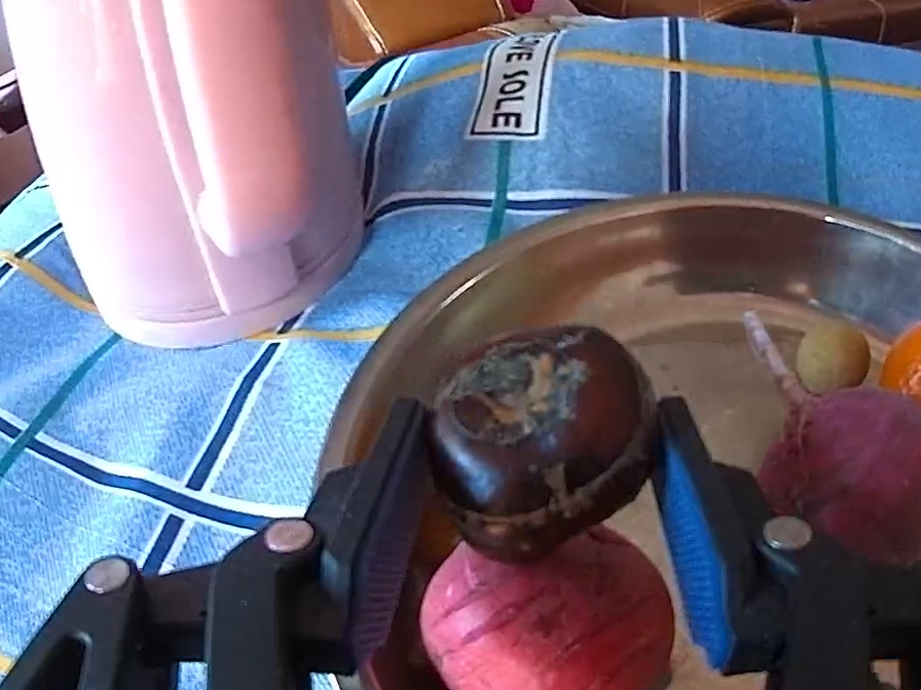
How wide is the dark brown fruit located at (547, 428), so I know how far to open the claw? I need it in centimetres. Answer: about 4.2 centimeters
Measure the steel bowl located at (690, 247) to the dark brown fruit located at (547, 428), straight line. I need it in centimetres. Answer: about 13.9 centimeters
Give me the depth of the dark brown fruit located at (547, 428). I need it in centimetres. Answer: about 10.0 centimeters
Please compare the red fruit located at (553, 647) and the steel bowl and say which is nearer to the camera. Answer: the red fruit
